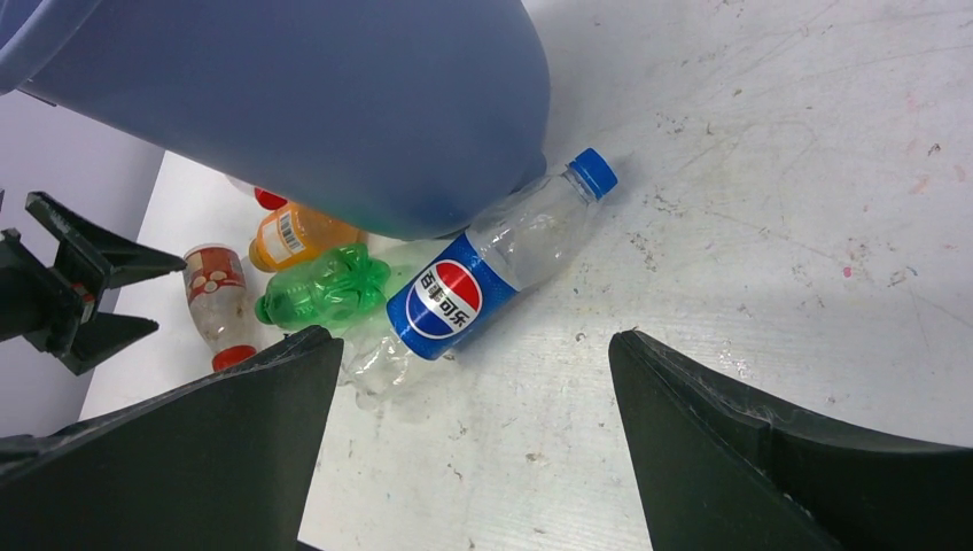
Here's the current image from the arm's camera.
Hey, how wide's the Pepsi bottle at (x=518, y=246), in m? Just about 0.051 m.
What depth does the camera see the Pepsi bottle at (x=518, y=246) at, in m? Depth: 0.322 m.
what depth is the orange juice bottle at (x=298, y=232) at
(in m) I'd say 0.412 m.
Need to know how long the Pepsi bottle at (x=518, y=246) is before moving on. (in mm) Probably 227 mm.
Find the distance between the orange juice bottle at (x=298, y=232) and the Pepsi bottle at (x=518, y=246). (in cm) I get 19.8 cm.
